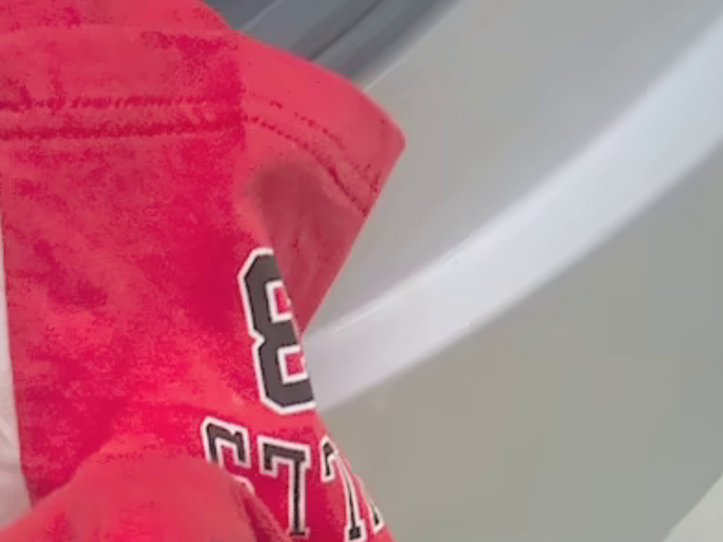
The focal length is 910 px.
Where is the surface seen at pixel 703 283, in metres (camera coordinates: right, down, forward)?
(0.090, 0.006, 0.279)

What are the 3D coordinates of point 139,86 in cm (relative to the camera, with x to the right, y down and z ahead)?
(-3.3, -2.8, 13.8)

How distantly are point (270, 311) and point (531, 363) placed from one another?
14.1 cm

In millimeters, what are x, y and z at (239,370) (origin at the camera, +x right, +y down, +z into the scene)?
(-19, 16, 146)

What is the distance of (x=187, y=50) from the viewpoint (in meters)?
0.141

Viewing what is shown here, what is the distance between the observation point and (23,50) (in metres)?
0.132

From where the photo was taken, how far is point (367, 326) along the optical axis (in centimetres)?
24.8

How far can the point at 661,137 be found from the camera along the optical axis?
233 millimetres

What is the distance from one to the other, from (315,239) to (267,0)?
0.050 m

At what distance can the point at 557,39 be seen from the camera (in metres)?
0.214

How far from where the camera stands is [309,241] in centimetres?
16.4

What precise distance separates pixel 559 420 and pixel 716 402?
0.215ft

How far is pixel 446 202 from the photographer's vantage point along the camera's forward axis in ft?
0.767

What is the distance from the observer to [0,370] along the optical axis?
13.3 centimetres

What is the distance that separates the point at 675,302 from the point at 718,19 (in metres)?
0.085

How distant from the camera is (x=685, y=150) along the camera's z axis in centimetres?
23.4
